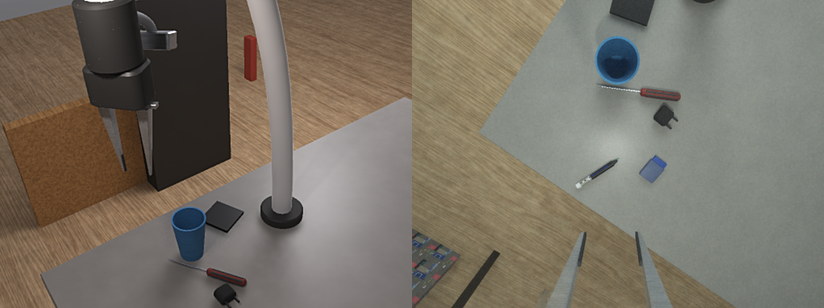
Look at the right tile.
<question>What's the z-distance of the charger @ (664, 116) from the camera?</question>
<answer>42.0 cm.</answer>
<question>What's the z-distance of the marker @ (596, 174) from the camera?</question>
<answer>45.8 cm.</answer>
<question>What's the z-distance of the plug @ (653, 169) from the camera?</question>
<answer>46.0 cm.</answer>
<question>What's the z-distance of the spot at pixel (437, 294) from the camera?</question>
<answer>155.1 cm.</answer>
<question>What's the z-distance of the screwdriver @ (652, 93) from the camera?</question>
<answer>41.3 cm.</answer>
